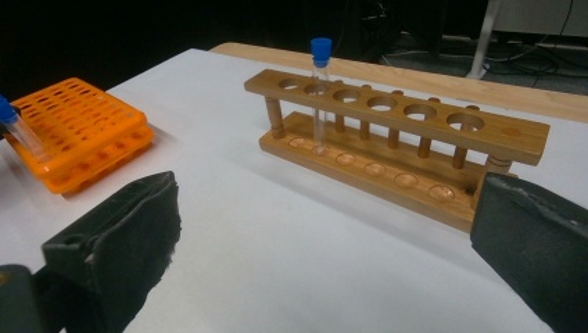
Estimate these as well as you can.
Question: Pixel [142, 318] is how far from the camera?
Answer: Pixel [142, 318] sits about 8.7 in away.

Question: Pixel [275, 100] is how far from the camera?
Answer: Pixel [275, 100] sits about 11.9 in away.

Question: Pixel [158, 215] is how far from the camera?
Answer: Pixel [158, 215] sits about 3.0 in away.

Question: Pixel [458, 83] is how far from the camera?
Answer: Pixel [458, 83] sits about 17.1 in away.

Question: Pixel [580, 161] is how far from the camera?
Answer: Pixel [580, 161] sits about 10.6 in away.

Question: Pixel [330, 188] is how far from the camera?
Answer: Pixel [330, 188] sits about 11.5 in away.

